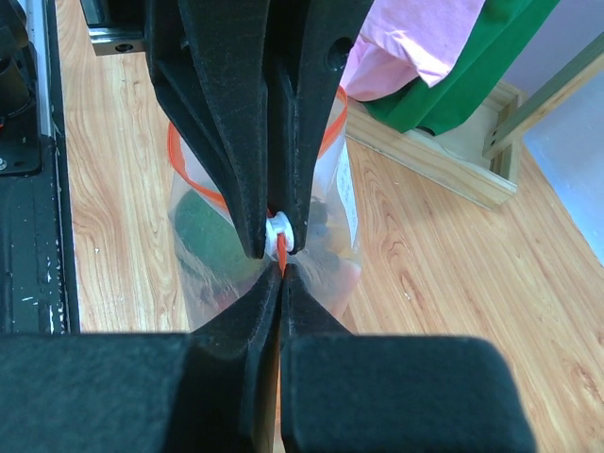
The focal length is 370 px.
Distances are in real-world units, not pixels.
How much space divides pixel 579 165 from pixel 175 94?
0.666 meters

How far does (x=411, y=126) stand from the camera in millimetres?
468

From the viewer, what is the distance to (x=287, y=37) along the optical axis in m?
0.094

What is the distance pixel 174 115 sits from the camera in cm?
13.6

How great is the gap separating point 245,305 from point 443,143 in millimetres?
553

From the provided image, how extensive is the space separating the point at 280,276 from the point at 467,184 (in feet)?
1.541

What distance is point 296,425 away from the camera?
0.029 meters

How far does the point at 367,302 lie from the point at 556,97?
1.191 ft

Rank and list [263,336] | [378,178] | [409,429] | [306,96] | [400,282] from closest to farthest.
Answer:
[409,429]
[263,336]
[306,96]
[400,282]
[378,178]

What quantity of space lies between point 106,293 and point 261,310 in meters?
0.326

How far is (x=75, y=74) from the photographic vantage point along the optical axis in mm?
465

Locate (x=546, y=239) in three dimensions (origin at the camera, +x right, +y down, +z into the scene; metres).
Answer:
(0.374, 0.023, 0.549)

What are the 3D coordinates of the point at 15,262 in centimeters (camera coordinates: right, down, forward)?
(-27.4, 3.7, 35.1)

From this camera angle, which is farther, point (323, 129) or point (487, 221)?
point (487, 221)

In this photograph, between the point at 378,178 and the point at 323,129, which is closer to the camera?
the point at 323,129

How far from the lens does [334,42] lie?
0.097 meters

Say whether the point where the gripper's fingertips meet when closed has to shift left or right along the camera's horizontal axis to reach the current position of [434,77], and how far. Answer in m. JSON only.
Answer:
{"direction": "right", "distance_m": 0.120}

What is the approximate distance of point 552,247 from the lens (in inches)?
21.42

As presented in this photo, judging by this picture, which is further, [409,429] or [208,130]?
[208,130]

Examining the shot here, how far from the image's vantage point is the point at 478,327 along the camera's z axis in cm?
45.1

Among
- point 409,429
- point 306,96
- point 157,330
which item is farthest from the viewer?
point 157,330

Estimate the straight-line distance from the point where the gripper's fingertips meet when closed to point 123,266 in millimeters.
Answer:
288

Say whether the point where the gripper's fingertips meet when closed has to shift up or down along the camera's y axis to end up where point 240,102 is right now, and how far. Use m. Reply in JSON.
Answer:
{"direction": "up", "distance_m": 0.052}

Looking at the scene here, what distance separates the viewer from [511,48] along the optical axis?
48.5cm

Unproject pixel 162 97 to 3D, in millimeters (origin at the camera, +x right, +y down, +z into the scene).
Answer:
(-51, -47, 135)

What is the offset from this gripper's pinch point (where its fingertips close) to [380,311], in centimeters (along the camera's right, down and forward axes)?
(10.2, 8.3, 27.9)

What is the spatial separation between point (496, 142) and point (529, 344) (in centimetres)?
29.6
